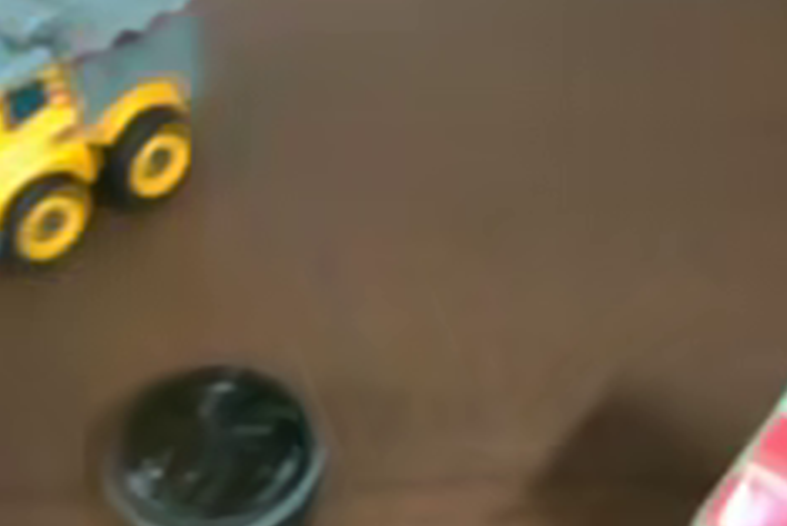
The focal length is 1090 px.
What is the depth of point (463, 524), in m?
0.268
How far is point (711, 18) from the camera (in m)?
0.436
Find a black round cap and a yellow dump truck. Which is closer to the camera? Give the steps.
Black round cap: pixel (216, 467), depth ≈ 25.8 cm
Yellow dump truck: pixel (48, 108), depth ≈ 32.8 cm
Depths: 25.8 < 32.8
Answer: black round cap
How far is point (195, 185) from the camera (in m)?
0.375
